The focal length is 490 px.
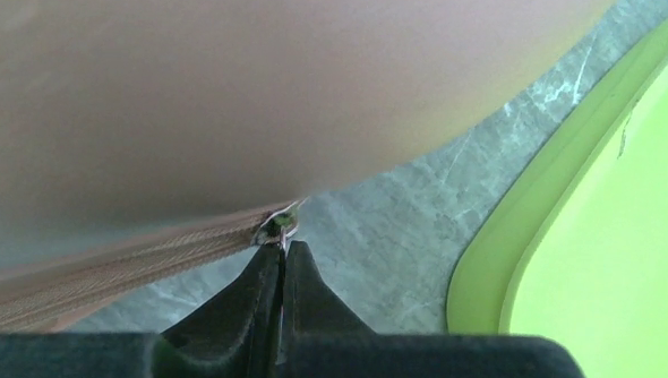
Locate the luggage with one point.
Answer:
(155, 57)

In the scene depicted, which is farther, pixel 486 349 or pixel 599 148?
pixel 599 148

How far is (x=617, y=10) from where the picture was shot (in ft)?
1.199

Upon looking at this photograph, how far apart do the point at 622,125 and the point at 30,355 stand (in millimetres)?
267

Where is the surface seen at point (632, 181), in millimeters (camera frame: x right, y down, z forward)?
(212, -5, 362)

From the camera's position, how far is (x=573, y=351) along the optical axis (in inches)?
13.12

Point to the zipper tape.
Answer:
(42,282)

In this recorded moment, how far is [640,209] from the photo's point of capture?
365 mm

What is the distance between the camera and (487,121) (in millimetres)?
311

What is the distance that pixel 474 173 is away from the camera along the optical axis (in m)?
0.306

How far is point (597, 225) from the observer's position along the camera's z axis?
34.6 centimetres

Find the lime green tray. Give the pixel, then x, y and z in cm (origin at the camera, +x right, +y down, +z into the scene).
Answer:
(652, 259), at (23.1, 5.1, 36.9)

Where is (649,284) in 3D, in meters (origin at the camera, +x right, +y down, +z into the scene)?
(0.228, 0.069, 0.367)

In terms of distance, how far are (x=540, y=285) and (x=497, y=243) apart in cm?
8.3

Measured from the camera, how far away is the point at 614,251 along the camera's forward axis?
1.157 feet

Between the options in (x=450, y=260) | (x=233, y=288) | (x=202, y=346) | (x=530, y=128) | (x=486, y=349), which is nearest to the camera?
(x=486, y=349)

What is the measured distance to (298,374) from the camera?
32 mm

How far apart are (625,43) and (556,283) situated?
186 mm

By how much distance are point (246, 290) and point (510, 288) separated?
154 mm

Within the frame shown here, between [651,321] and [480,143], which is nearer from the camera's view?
[480,143]
